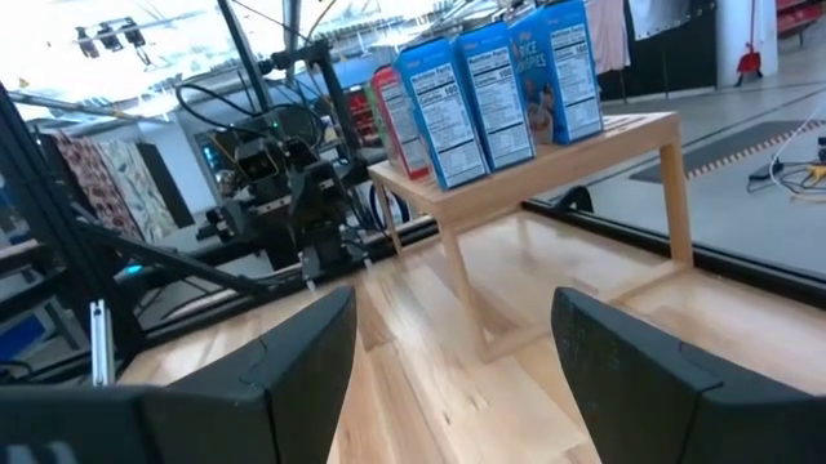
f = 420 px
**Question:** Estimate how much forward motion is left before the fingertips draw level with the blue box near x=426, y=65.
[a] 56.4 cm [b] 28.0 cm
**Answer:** b

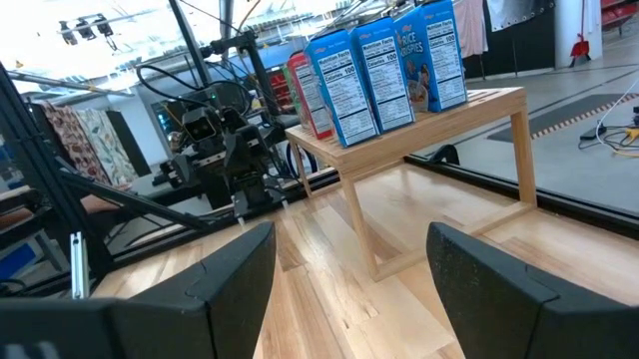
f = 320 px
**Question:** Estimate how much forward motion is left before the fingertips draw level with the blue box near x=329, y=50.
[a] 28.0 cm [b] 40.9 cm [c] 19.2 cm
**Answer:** a

